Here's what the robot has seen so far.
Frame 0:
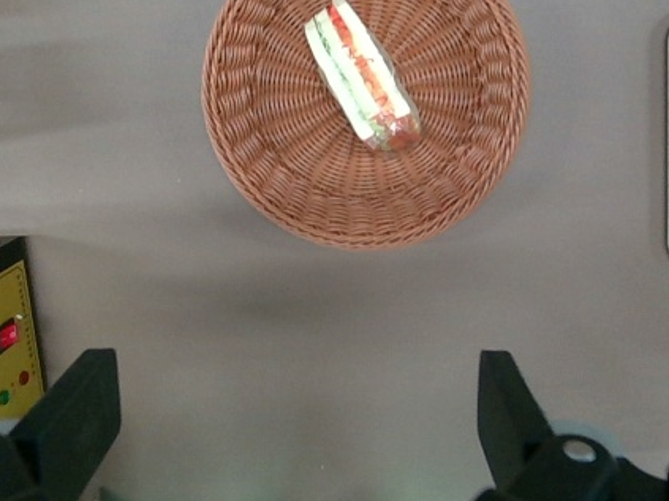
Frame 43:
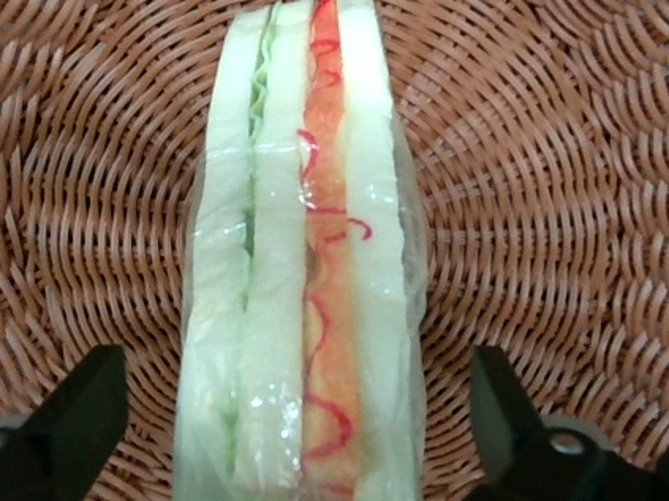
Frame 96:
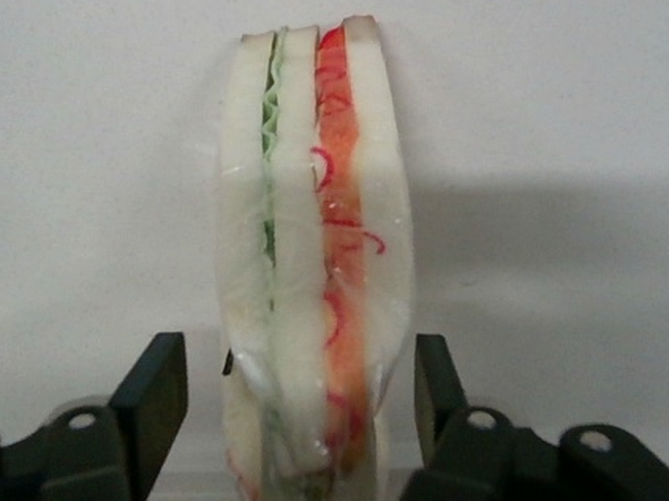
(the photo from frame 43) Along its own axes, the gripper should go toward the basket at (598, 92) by 9.9 cm right and 6.8 cm up.
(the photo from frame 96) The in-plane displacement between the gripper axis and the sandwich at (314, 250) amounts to 0.4 cm right and 3.3 cm up.
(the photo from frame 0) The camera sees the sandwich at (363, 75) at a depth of 50.2 cm.
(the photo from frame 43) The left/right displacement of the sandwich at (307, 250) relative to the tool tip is 0.3 cm right.
